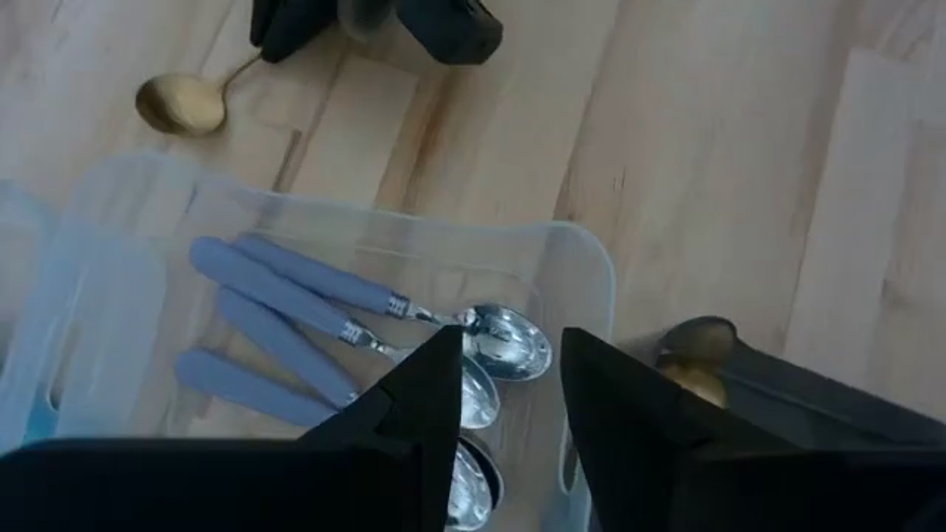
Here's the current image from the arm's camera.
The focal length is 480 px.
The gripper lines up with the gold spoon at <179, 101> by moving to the left.
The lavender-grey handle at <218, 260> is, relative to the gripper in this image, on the left.
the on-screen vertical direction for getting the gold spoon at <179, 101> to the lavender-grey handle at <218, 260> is down
